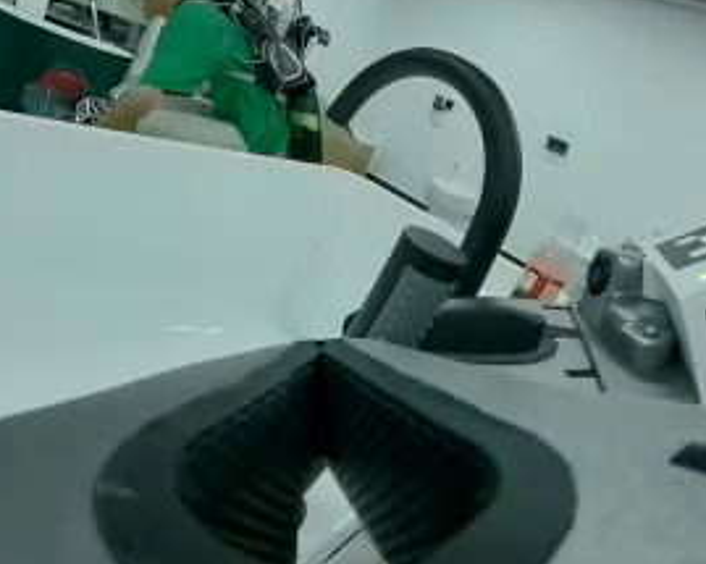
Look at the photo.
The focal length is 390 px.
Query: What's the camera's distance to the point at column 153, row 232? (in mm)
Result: 812 mm.
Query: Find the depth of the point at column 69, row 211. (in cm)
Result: 64.6 cm.
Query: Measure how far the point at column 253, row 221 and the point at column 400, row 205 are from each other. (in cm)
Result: 44.4 cm.
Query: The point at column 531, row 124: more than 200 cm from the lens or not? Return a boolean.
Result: True
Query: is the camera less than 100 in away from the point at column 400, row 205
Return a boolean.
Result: True
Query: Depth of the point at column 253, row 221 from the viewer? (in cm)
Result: 100.9 cm.
